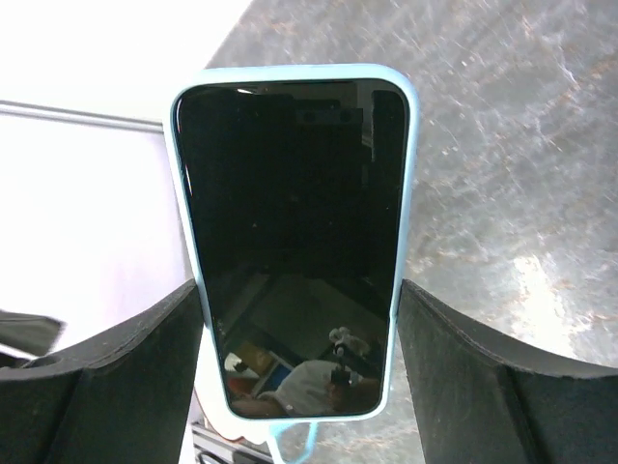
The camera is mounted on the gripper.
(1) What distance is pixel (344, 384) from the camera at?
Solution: 0.159 metres
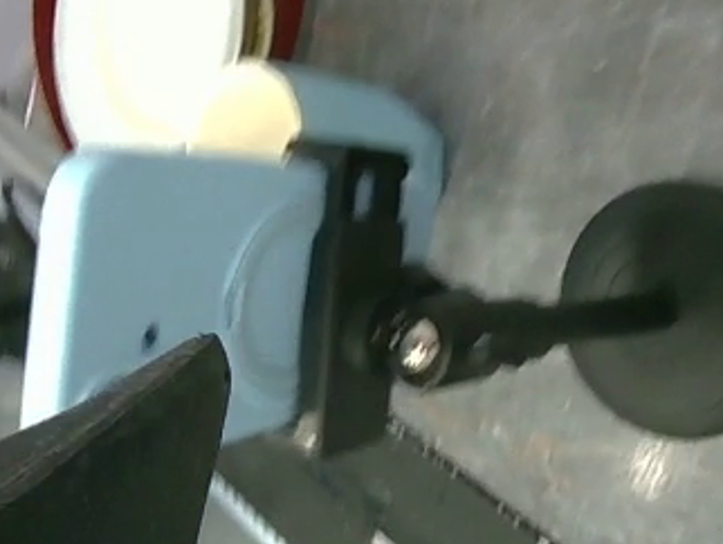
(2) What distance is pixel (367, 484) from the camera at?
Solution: 0.510 metres
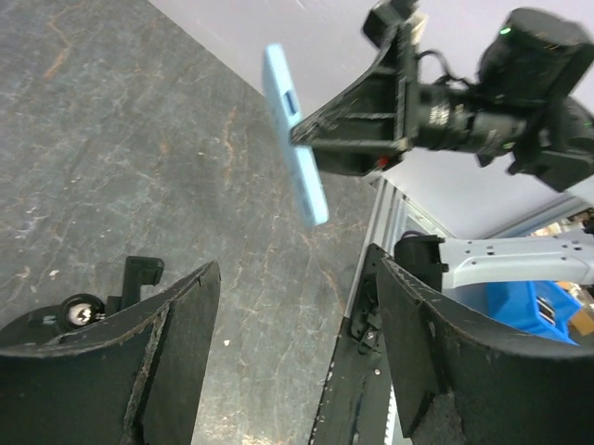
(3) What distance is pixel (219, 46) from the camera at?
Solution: 0.710 metres
